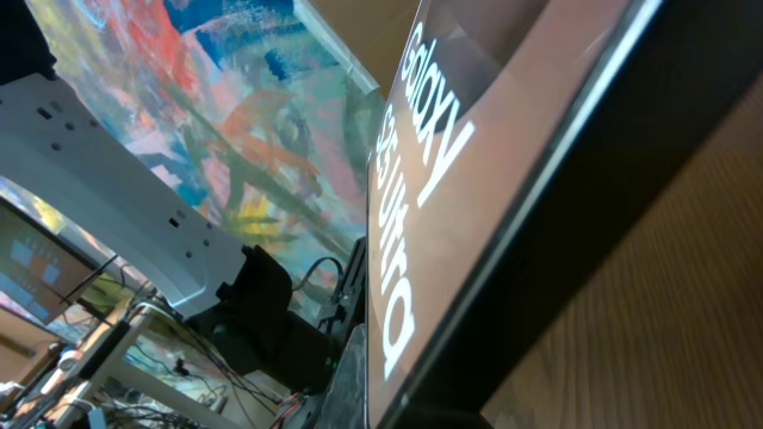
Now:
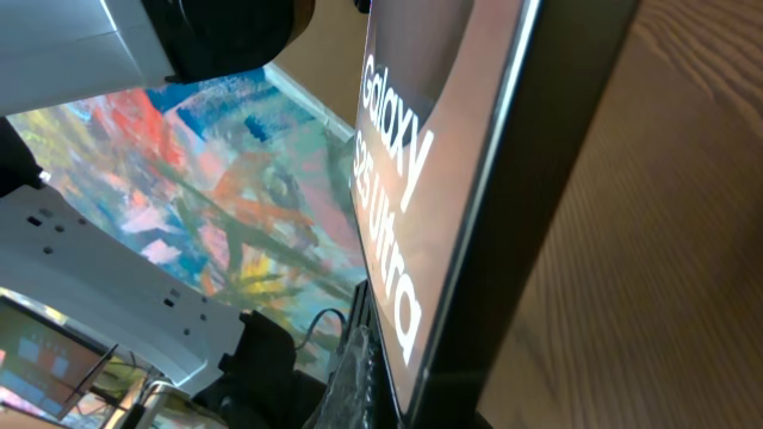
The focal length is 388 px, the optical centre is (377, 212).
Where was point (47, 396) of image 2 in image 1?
[34, 300]
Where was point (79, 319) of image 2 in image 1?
[79, 223]
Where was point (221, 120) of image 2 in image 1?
[240, 51]
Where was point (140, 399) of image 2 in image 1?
[125, 317]
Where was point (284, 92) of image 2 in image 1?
[310, 30]
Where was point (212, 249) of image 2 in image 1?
[214, 183]
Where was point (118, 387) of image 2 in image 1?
[105, 303]
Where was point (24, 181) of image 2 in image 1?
[36, 69]
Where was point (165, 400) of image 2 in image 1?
[149, 322]
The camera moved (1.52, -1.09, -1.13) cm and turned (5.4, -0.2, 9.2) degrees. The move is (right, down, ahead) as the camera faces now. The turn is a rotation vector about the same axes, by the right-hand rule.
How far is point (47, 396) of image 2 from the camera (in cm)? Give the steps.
Match in image 1: (34, 300)
Lens distortion: small
Without the rotation = (34, 300) rotated by (-5.4, 0.2, -9.2) degrees = (47, 395)
Shift in y = 395 − 396 = -1 px, too small to triangulate
Estimated depth ≈ 182.0 cm
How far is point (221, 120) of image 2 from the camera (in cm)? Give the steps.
Match in image 1: (240, 51)
Lens distortion: small
Without the rotation = (240, 51) rotated by (-5.4, 0.2, -9.2) degrees = (225, 115)
Shift in y = 115 − 120 = -5 px, too small to triangulate
Estimated depth ≈ 89.6 cm
